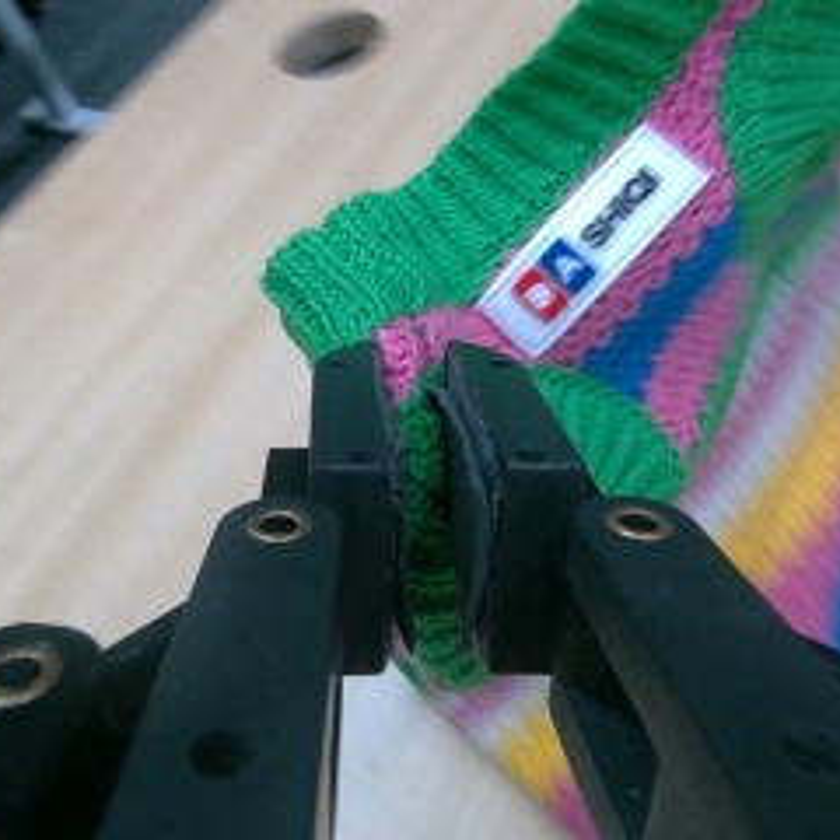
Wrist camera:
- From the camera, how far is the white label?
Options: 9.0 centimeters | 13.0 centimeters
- 13.0 centimeters
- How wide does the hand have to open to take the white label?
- 1.4 centimeters
